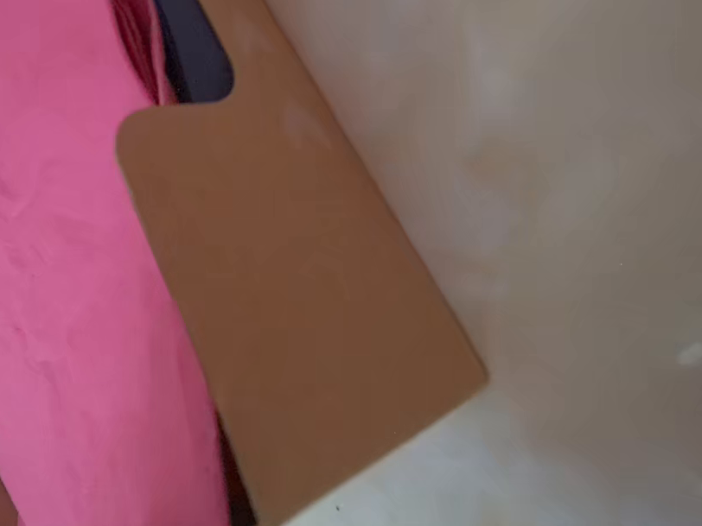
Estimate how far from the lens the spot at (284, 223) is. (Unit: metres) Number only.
0.099
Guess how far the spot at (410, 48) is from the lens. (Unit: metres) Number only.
0.113
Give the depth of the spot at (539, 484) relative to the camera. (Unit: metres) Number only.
0.118
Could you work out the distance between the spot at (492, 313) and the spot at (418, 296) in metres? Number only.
0.013
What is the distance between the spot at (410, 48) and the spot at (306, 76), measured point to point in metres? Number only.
0.022
